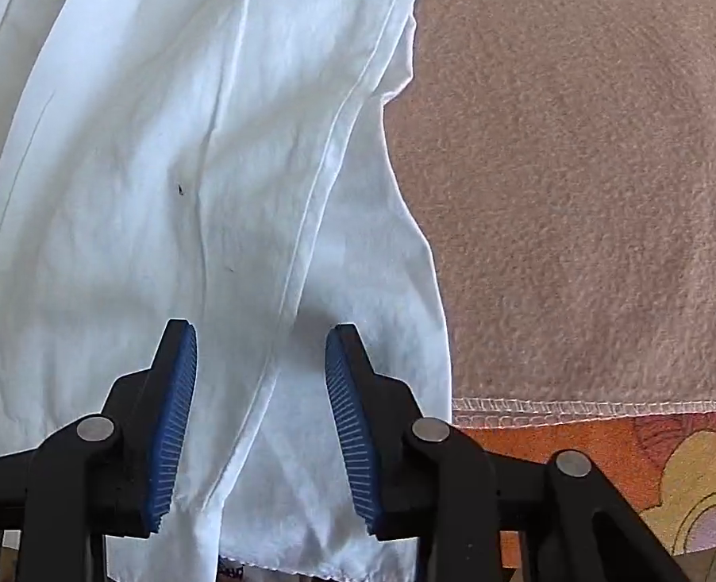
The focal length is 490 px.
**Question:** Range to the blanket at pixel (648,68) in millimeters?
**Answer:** About 125 mm.

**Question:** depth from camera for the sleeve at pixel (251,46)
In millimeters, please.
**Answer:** About 132 mm.

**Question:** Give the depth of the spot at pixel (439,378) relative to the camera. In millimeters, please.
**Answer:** About 120 mm.

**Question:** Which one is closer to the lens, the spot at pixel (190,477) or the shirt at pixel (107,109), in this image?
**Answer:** The spot at pixel (190,477).

